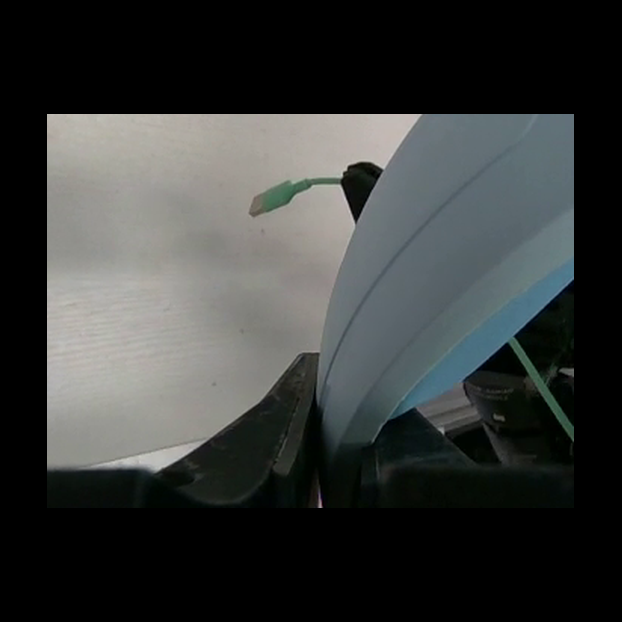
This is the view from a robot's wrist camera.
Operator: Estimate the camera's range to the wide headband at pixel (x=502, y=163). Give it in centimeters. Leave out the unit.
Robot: 8
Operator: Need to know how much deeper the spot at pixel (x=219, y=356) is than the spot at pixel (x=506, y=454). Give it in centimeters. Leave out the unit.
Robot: 6
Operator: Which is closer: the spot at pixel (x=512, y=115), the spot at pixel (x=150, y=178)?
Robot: spot at pixel (x=512, y=115)
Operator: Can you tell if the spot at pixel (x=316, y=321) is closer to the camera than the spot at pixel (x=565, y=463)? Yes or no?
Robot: no
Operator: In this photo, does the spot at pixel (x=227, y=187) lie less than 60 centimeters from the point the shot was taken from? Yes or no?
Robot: yes
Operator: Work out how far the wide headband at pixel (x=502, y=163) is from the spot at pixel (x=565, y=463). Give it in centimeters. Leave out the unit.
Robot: 29
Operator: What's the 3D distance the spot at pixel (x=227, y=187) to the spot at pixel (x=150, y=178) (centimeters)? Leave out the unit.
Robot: 5
